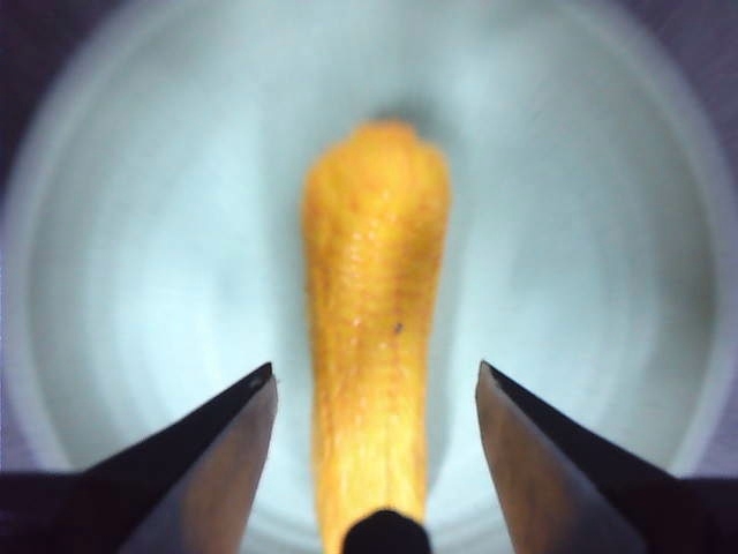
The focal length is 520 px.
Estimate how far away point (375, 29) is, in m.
0.143
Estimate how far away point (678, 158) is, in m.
0.147
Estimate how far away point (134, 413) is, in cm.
17.0
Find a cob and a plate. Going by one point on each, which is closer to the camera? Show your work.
Cob: pixel (375, 346), depth ≈ 13.8 cm
Plate: pixel (137, 255), depth ≈ 16.1 cm
Comparison: 13.8 < 16.1
Closer: cob
